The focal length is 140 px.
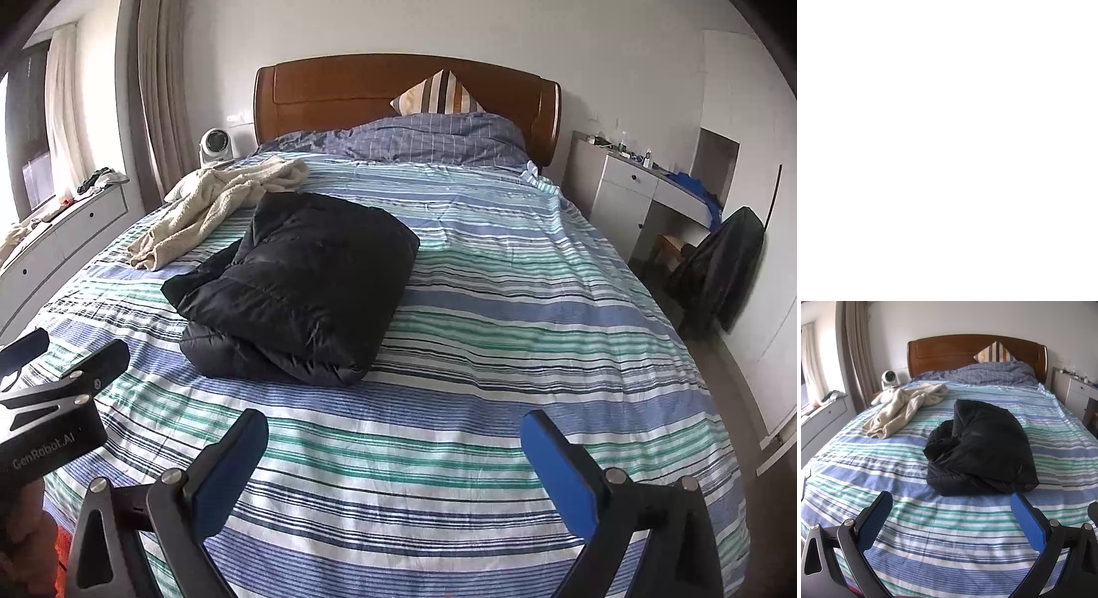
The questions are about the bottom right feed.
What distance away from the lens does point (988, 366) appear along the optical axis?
4.335 ft

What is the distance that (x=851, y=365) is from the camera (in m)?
1.420

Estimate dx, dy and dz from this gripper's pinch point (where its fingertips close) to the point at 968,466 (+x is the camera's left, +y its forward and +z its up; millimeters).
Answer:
(-38, 155, 4)

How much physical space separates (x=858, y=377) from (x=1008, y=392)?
197.4 cm

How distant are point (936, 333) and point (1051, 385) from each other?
1769mm

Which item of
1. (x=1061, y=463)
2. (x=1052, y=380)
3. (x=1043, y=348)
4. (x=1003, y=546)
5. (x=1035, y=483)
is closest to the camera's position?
(x=1003, y=546)

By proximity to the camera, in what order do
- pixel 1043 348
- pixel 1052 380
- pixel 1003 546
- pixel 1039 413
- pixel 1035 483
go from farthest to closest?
pixel 1052 380 > pixel 1043 348 > pixel 1039 413 > pixel 1035 483 > pixel 1003 546

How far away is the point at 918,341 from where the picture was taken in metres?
1.448

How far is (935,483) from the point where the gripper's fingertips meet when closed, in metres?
0.189

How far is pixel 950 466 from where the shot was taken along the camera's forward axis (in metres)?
0.297

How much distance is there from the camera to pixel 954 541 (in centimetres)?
23.9

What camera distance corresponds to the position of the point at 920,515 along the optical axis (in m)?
0.290

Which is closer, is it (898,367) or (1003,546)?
(1003,546)

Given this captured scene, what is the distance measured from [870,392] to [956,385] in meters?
1.455

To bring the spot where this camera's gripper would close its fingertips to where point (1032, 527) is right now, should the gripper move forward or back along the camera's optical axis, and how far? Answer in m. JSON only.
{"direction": "back", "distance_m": 0.061}

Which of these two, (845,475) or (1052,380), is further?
(1052,380)

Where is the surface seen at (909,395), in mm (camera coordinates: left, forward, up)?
(251, 819, 338)

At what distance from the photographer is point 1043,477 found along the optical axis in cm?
35.6

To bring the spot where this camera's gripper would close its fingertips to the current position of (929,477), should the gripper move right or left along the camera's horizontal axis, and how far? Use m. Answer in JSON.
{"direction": "left", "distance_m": 0.047}

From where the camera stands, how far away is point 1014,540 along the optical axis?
0.222 metres

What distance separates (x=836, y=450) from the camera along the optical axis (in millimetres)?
528

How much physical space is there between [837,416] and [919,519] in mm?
1977

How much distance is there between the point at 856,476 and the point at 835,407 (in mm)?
1710

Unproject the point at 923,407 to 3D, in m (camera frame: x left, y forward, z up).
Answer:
(0.155, 0.819, 0.256)

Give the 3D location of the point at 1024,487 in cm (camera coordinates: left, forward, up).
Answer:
(-17.3, 28.6, -8.8)

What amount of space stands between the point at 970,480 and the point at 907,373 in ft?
6.757

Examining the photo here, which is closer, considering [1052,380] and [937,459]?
[937,459]
